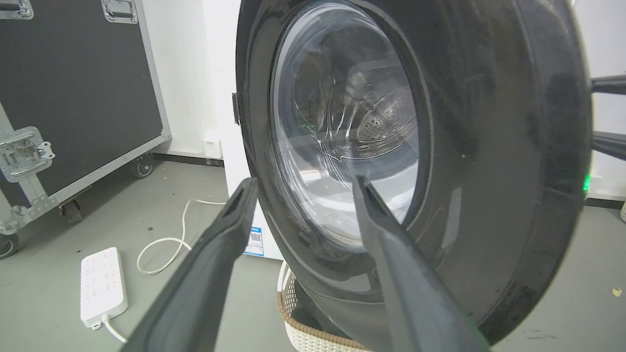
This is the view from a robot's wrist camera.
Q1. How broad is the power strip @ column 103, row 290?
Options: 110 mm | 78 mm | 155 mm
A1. 110 mm

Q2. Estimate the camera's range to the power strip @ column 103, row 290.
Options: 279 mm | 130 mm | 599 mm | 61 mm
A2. 599 mm

